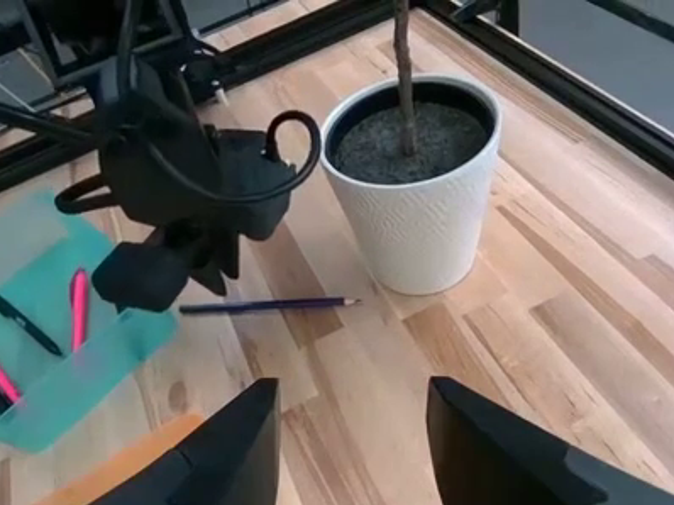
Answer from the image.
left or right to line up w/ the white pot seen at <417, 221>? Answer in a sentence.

For alignment with the white pot, the direction of travel is right.

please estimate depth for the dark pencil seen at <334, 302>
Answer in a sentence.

The z-distance from the camera to the dark pencil seen at <334, 302> is 49.0cm.

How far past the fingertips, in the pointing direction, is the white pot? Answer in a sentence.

Only counting the approach direction, the white pot is forward of the fingertip plane by 28.5cm.

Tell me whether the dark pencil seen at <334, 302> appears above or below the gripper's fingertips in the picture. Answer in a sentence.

In the picture, the dark pencil seen at <334, 302> is above the gripper's fingertips.

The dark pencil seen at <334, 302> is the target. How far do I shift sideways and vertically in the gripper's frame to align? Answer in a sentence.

The in-plane displacement from the gripper axis to the dark pencil seen at <334, 302> amounts to 1.2cm to the right and 11.3cm down.

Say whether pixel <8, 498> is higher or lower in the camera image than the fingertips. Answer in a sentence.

Pixel <8, 498> is lower in the camera image.

